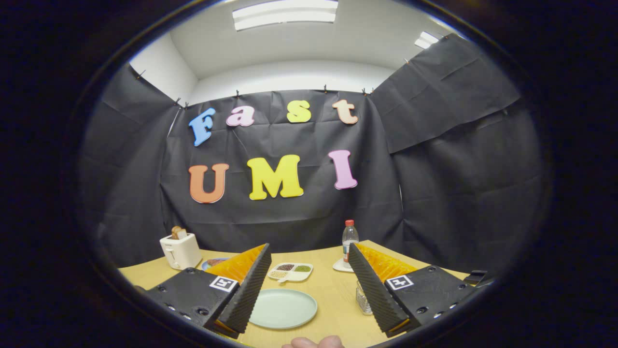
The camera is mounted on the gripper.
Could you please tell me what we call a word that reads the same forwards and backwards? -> A palindrome
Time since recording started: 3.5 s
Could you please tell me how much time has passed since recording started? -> It has been 3.5 seconds since recording started.
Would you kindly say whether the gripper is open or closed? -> The gripper is open, with a clear gap between its two jaws.
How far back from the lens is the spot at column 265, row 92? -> 1.021 m
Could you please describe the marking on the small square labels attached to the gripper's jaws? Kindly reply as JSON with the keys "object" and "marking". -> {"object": "square labels on the gripper jaws", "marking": "black-and-white tag pattern"}
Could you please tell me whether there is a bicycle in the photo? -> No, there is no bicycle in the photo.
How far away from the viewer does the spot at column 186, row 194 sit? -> 0.832 m
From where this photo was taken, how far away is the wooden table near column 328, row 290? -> 0.357 m
